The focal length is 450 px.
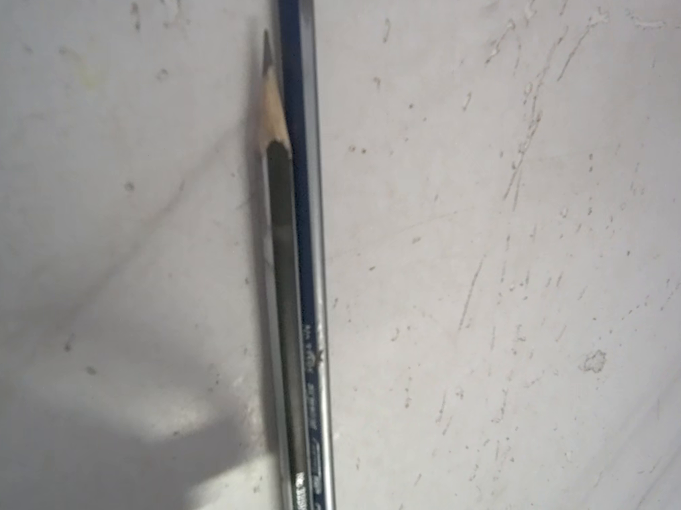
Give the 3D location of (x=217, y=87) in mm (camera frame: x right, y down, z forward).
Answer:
(-24, -30, 86)

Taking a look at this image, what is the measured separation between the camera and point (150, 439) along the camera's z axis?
0.09m

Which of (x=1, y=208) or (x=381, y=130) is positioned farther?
(x=381, y=130)

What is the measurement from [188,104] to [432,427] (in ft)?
0.36

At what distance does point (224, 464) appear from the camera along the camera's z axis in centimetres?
10.0

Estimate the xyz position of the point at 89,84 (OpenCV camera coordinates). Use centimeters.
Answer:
(-4.2, -2.7, 7.3)

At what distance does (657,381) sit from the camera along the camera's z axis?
22.6cm

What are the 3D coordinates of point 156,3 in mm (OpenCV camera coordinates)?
(-32, -41, 77)

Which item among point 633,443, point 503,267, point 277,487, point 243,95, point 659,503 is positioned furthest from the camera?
point 659,503

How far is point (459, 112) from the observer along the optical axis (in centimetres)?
12.3

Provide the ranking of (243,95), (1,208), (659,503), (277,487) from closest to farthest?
(1,208) < (243,95) < (277,487) < (659,503)

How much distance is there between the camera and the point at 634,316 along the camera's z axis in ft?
0.65

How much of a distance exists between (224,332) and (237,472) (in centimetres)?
3.4

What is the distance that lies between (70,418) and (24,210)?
0.04 m

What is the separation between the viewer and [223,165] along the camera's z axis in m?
0.09

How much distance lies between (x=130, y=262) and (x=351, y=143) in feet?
0.18

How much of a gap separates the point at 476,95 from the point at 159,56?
0.267 ft

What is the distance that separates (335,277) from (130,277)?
0.156 feet

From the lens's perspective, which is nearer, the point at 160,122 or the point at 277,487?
the point at 160,122

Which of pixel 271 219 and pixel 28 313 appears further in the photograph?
pixel 271 219

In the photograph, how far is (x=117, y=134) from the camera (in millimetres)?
77

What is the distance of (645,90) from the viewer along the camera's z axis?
0.17 metres

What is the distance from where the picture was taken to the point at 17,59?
67 mm
